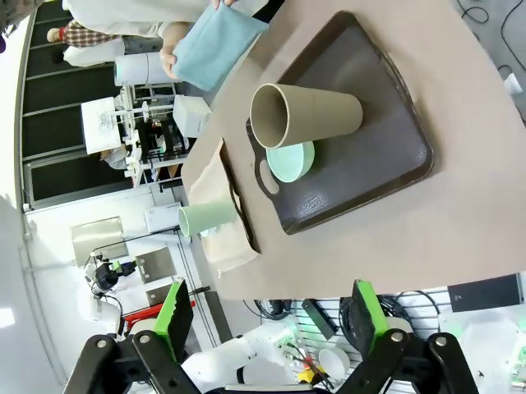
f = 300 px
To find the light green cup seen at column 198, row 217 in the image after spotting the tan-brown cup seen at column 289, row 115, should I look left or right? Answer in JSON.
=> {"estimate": "left"}
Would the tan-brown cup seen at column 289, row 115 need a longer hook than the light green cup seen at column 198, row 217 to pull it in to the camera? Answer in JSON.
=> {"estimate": "no"}
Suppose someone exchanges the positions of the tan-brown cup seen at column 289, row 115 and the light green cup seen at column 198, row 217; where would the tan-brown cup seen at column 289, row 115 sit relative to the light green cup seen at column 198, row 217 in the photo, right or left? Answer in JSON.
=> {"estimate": "left"}
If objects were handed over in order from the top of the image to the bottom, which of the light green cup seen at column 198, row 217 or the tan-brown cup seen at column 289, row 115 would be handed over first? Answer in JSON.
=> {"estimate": "the tan-brown cup"}
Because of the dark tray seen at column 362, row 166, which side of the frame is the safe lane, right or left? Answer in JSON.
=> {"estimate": "left"}
